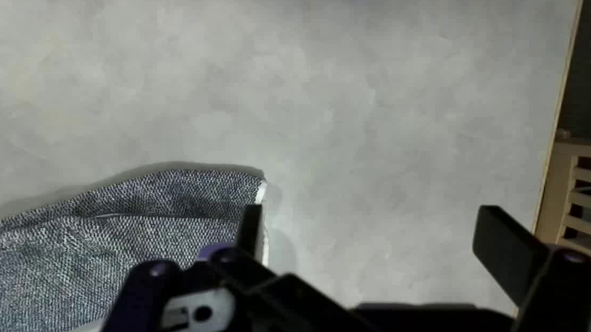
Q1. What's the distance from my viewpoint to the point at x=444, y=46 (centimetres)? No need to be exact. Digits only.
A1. 46

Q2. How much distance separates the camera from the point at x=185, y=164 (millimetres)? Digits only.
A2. 416

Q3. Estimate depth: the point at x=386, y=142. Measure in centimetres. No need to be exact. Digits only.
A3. 47

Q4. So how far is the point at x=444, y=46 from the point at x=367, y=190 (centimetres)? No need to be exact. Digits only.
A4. 19

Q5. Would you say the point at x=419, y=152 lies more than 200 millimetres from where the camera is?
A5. yes

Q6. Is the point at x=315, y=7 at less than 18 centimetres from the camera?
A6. no

